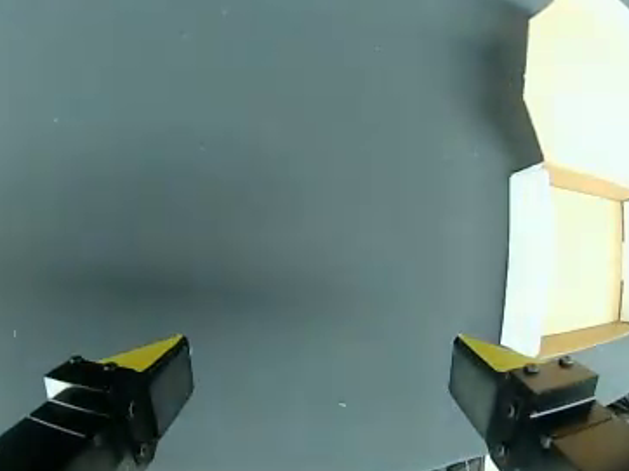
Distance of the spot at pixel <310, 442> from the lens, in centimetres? 24 centimetres
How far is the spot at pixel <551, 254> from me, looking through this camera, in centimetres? 28 centimetres
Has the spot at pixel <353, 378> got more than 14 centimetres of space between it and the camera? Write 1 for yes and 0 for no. 1
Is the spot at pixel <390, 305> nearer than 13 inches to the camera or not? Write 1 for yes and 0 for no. 1
